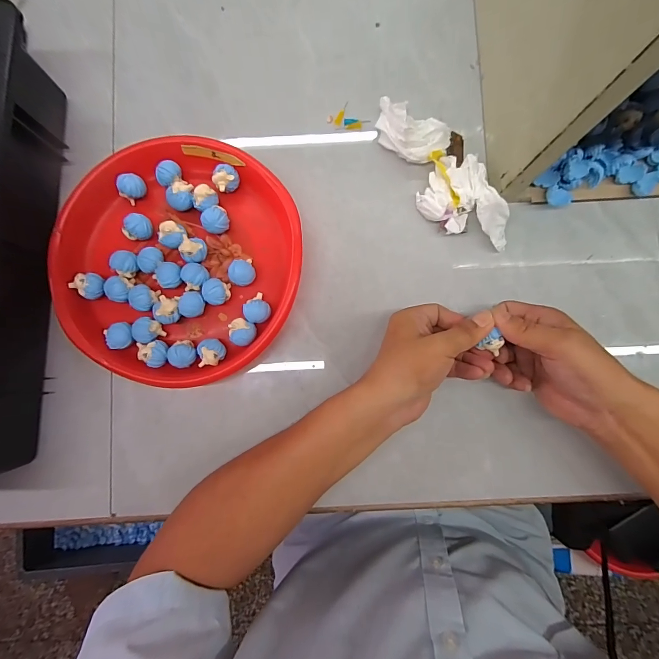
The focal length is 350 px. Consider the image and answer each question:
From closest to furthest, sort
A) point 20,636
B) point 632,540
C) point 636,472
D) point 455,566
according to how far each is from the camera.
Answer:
point 636,472, point 455,566, point 632,540, point 20,636

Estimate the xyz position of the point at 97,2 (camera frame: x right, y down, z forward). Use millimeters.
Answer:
(-275, -388, 412)

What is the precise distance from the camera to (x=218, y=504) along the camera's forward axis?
0.293 meters

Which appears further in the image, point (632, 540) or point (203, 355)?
point (632, 540)

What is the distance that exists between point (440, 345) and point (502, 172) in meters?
0.208

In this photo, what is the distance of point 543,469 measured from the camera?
36.7 cm

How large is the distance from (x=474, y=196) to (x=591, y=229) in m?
0.141

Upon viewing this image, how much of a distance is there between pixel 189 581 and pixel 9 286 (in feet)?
0.998

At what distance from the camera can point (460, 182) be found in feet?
1.182

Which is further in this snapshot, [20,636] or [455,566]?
[20,636]

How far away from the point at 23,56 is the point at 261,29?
0.244 metres

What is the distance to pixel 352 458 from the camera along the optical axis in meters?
0.305

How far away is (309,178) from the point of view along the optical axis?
0.388 meters

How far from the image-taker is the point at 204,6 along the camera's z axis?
41.1cm

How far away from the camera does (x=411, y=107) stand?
40.0cm

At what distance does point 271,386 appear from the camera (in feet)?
1.225

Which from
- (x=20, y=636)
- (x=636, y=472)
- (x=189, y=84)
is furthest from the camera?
(x=20, y=636)

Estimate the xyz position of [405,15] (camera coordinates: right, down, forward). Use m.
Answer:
(0.088, -0.366, 0.405)

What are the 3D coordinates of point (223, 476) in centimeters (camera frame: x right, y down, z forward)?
(-9.4, 13.1, 30.8)

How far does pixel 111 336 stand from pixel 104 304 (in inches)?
1.90

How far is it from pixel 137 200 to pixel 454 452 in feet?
1.437

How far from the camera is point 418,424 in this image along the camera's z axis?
0.364 m

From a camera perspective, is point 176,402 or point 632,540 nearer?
point 176,402
